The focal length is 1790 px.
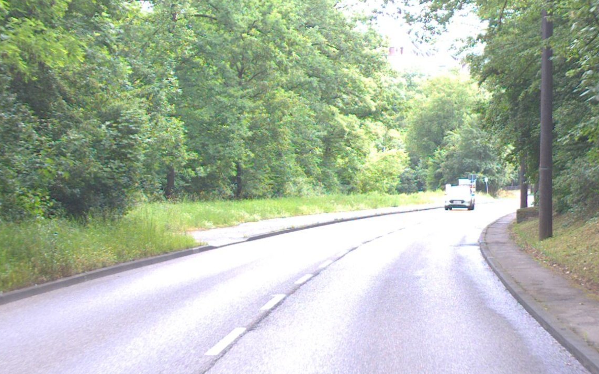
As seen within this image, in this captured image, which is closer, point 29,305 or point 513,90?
point 29,305

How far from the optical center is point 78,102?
3688cm

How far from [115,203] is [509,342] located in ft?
75.1

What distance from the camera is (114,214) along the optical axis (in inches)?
1585

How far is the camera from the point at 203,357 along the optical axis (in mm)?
16081

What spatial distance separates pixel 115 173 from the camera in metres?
38.5

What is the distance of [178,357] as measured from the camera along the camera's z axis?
16040 mm

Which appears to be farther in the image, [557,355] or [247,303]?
[247,303]

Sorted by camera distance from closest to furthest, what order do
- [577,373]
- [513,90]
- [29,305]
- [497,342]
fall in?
[577,373] → [497,342] → [29,305] → [513,90]

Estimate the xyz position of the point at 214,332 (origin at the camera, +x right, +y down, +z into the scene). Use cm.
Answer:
(-89, 150, 1871)

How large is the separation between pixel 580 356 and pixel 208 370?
12.2ft

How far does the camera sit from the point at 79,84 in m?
36.0

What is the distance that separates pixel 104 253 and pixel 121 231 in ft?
11.3

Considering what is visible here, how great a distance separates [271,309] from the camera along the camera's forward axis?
22.2 meters

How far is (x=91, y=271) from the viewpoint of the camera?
28.3 metres

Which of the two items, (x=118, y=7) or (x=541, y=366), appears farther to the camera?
(x=118, y=7)

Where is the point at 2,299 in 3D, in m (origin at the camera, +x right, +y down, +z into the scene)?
(-3.63, 1.37, 22.06)

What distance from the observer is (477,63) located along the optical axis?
65589 mm

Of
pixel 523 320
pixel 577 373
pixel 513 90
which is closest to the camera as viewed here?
pixel 577 373

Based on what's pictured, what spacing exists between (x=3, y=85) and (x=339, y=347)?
10794 millimetres

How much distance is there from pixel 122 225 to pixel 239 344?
1814 centimetres

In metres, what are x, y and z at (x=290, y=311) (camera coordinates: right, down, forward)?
(-0.11, 1.53, 22.11)

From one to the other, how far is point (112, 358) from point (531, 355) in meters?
3.87
